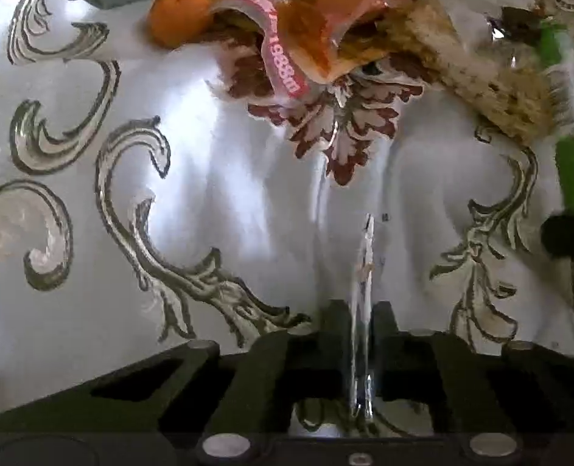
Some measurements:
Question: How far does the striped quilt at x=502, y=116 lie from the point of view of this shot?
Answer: can't see any striped quilt

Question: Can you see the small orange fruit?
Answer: yes

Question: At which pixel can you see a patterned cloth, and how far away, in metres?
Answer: x=52, y=126, 0.159 m

